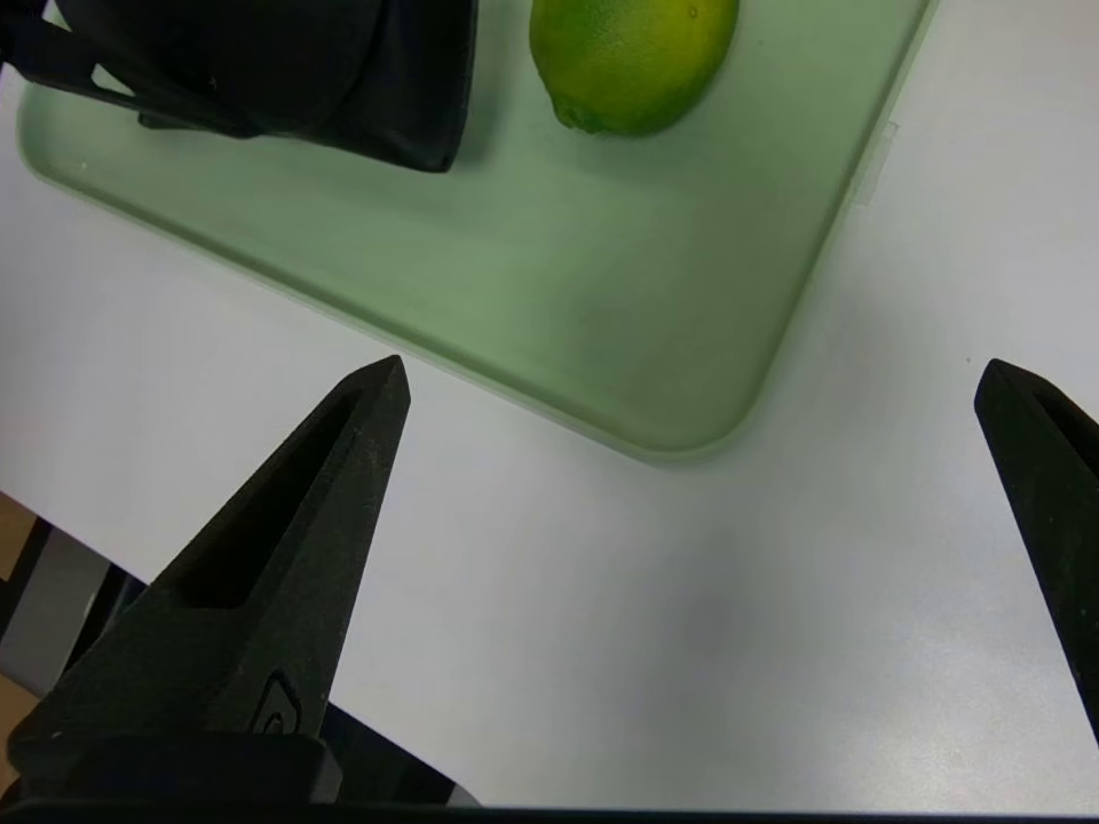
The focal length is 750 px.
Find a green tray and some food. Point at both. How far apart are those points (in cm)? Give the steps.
Green tray: at (586, 267), depth ≈ 28.1 cm
Food: at (626, 53), depth ≈ 22.7 cm
Offset across the image ≈ 5.7 cm
Depth offset = 28.1 - 22.7 = 5.4 cm
Straight-line distance = √(offset across the image² + depth offset²) = √(5.7² + 5.4²) = 7.9 cm
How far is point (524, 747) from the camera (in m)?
0.270
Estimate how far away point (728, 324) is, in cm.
26.5
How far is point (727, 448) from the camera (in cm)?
26.2
